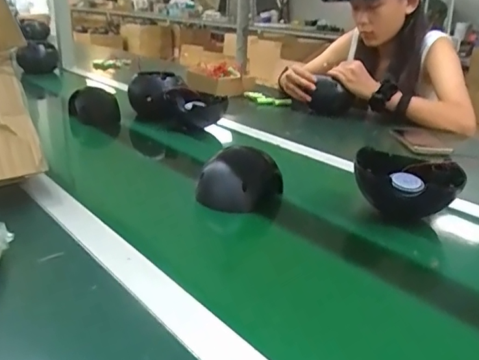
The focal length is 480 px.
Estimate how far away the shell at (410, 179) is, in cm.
60.8
